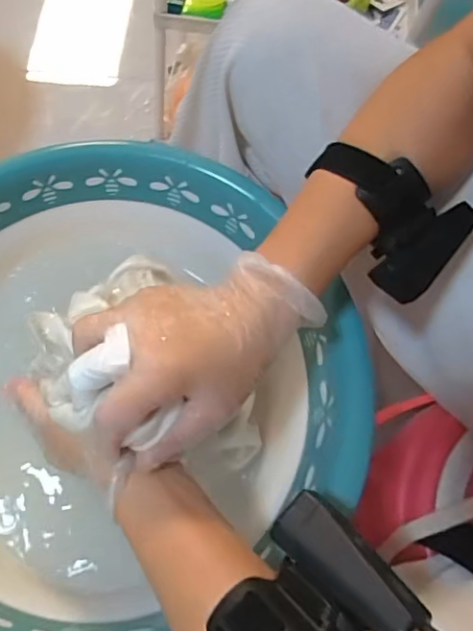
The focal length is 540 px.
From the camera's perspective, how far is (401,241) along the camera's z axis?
365 mm

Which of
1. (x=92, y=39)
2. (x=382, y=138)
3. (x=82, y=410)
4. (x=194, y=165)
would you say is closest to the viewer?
(x=82, y=410)

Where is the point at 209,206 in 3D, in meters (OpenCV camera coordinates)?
(-0.028, -0.097, 0.455)

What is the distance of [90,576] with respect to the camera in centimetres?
41.5

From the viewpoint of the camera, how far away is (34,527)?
0.43m

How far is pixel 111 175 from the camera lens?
44.7cm

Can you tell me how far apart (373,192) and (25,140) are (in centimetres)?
79.3

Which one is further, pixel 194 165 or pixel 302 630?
pixel 194 165

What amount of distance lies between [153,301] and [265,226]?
0.503 ft

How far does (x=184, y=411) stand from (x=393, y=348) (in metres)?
0.21

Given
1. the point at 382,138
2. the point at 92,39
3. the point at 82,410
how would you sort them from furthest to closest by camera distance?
the point at 92,39 > the point at 382,138 > the point at 82,410

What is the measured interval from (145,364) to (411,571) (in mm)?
247

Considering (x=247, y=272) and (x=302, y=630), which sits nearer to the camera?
(x=302, y=630)

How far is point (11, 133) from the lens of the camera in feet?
2.94

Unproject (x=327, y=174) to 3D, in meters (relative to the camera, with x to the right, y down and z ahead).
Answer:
(0.052, -0.092, 0.345)

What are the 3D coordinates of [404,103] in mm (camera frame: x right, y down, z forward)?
(101, -139, 355)

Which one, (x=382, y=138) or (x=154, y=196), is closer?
(x=382, y=138)

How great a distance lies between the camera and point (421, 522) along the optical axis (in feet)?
1.53

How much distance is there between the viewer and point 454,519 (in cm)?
45.3

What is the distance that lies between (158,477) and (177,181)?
0.24 m

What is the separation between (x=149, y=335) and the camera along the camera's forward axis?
30.7cm

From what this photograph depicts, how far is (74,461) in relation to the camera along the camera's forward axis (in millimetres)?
351

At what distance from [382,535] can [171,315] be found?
30.2 cm
